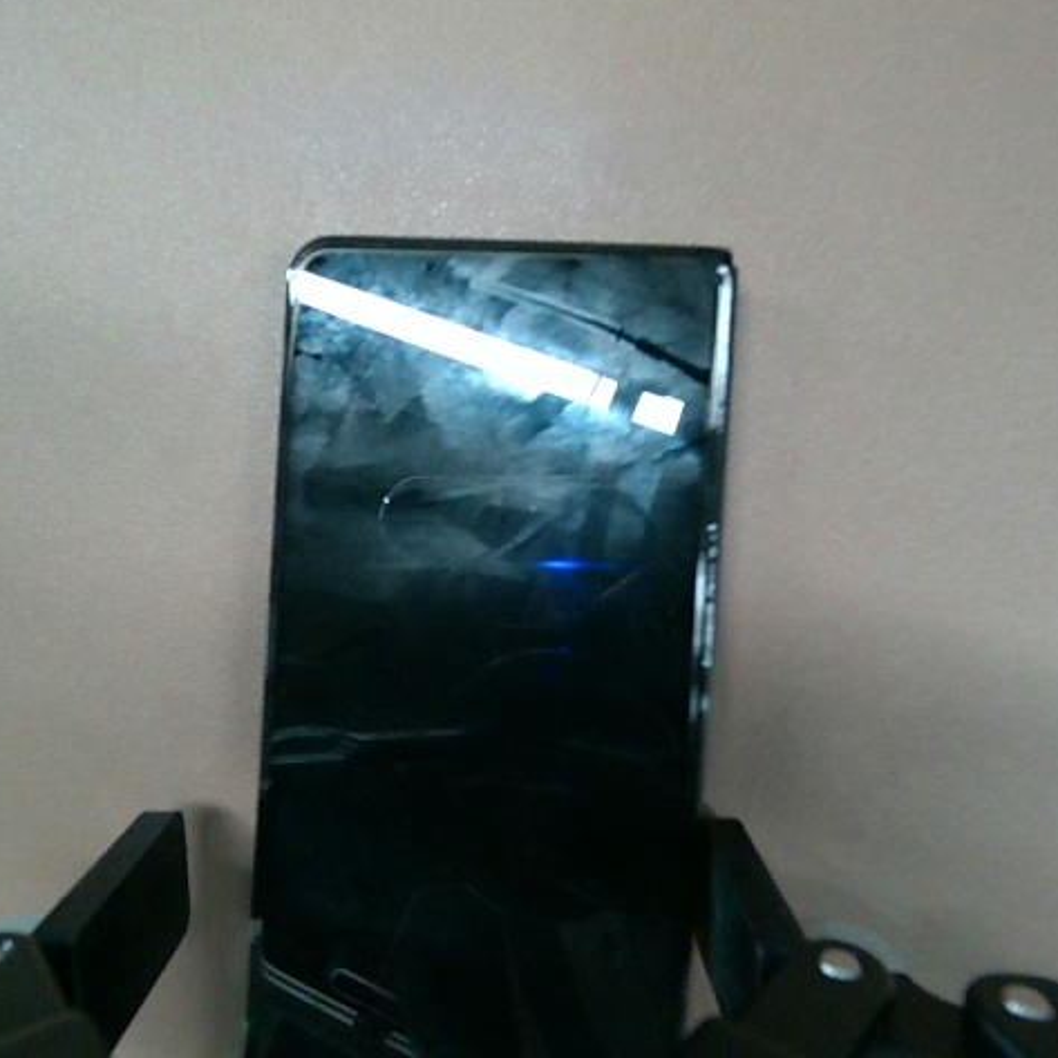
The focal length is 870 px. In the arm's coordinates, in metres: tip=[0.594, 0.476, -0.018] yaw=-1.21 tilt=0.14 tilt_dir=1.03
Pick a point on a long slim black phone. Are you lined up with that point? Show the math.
Long slim black phone: pixel (497, 526)
Spot straight below the gripper: (449, 840)
Gap right in the picture ≈ 0.012 m
Gap up in the picture ≈ 0.060 m
Picture right, in the arm's axes = (cos(yaw), sin(yaw)) = (cos(-1.21), sin(-1.21)) = (0.353, -0.936)
Picture up, in the arm's axes = (-sin(yaw), cos(yaw)) = (0.936, 0.353)
Move = gap right · picture right + gap up · picture up = 0.012 · (0.353, -0.936) + 0.060 · (0.936, 0.353) = (0.060, 0.010) m
Target = tip + move = (0.594, 0.476) + (0.060, 0.010) = (0.654, 0.486) m
Distance to move = √(0.060² + 0.010²) = 0.061 m
Lined up (within 0.02 m)? 0.061 ≥ 0.02, so no
